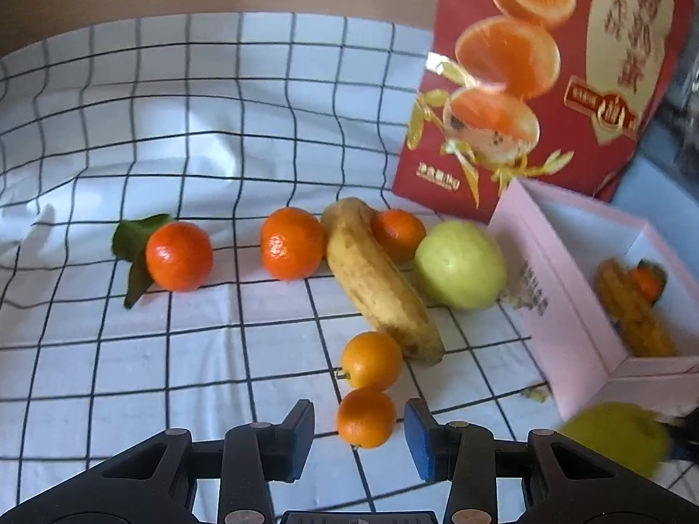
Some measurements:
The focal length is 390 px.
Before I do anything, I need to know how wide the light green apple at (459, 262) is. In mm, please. 63mm
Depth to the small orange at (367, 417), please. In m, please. 0.179m
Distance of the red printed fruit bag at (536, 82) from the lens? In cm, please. 25.2cm
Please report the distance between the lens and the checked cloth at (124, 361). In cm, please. 19.6cm
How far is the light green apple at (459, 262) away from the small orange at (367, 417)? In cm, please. 11.6cm
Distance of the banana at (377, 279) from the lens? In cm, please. 22.7cm
